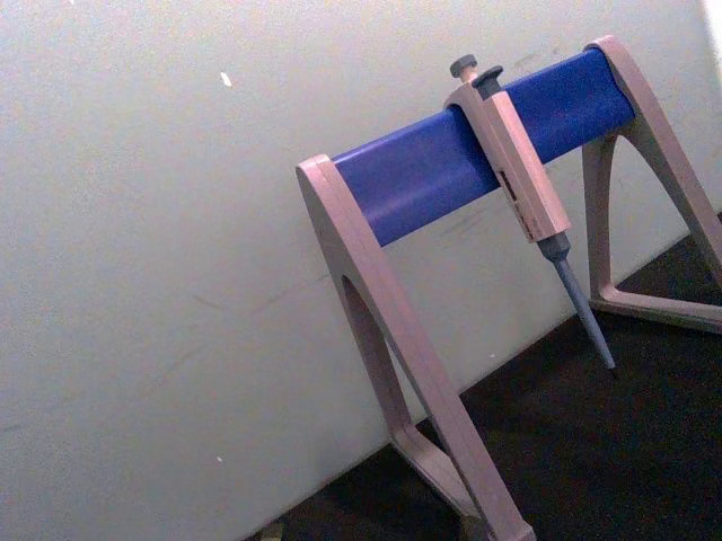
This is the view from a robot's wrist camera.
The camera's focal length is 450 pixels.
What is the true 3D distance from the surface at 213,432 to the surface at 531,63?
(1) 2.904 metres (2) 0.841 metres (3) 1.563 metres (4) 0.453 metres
4
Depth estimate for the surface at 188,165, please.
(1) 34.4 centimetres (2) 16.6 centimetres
1
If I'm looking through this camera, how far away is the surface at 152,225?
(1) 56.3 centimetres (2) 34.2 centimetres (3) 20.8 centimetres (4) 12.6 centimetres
2
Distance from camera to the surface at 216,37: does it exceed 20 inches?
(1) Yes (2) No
2
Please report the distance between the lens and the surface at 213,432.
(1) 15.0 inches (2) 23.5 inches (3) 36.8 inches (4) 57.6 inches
1
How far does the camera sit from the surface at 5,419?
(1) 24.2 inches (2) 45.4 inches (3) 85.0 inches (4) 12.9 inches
4
